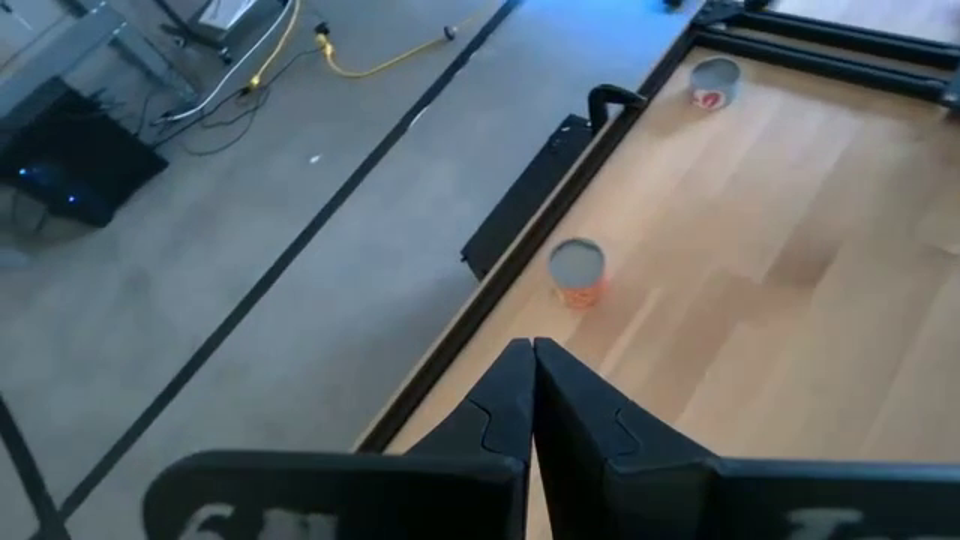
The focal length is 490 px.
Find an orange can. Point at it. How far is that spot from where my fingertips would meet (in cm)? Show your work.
Where the fingertips would meet: at (529, 359), depth ≈ 11.0 cm
Orange can: at (578, 261), depth ≈ 54.5 cm
Forward = object depth - fingertip depth = 54.5 - 11.0 = 43.5 cm
Right of the fingertips ≈ 9.5 cm
Down from the fingertips ≈ -3.4 cm
Total distance = √(forward² + right² + down²) = √(43.5² + 9.5² + (-3.4)²) = 44.7 cm
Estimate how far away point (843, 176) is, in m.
0.560
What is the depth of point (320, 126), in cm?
233.8
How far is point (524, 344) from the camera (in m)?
0.100
